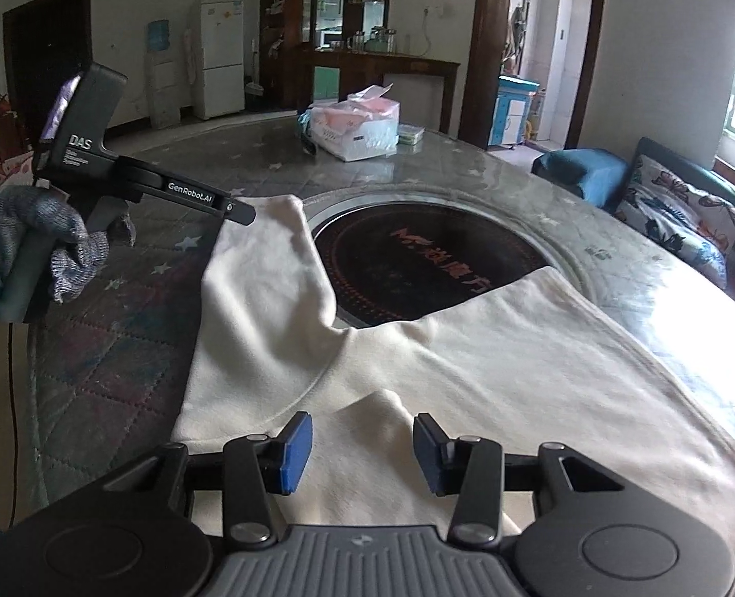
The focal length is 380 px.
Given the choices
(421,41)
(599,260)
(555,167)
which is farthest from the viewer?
(421,41)

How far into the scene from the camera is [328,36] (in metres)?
3.772

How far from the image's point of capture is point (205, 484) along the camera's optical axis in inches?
3.16

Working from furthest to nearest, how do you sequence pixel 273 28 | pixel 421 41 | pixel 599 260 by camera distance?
pixel 273 28 > pixel 421 41 > pixel 599 260

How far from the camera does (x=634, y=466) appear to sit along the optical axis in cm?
16.4

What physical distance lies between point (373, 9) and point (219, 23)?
1.643 m

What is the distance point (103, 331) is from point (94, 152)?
0.126 metres

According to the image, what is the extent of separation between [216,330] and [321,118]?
425mm

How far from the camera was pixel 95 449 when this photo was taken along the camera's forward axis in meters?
0.157

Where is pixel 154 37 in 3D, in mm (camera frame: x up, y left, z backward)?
(2895, 2268, -2930)

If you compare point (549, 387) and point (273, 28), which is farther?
point (273, 28)

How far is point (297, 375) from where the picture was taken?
0.203 meters

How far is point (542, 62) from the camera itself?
3278mm

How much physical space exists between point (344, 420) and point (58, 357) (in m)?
0.211

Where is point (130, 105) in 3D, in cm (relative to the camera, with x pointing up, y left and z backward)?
(224.2, 263.1, -329.8)

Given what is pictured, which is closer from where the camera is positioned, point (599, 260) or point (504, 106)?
point (599, 260)

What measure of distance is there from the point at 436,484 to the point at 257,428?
10.8 cm

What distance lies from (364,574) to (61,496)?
193mm

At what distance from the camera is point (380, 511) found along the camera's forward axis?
145mm

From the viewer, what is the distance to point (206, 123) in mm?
3450

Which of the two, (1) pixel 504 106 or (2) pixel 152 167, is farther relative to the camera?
(1) pixel 504 106

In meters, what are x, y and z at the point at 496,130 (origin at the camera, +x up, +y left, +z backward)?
(1.460, -1.104, -2.929)

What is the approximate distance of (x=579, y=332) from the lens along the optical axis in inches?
10.13
